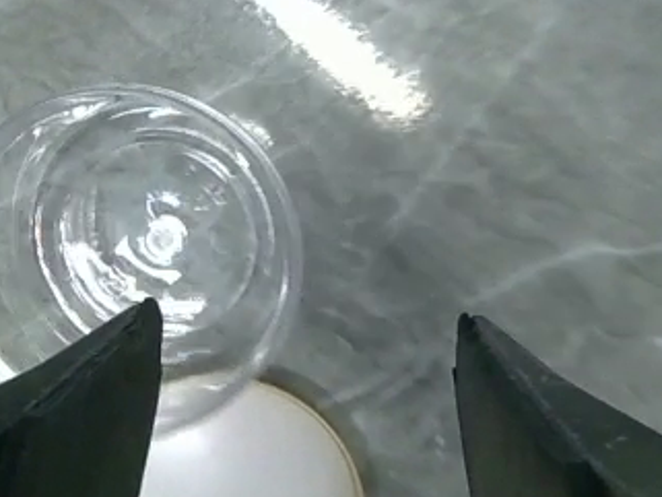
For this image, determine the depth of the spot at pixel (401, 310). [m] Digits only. 0.247
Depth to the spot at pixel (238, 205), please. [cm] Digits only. 24.1
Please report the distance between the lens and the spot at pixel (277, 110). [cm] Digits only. 23.8
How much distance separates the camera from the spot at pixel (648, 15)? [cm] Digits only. 23.5
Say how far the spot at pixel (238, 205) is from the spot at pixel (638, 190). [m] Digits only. 0.120
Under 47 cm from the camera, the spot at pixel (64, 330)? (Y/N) Y
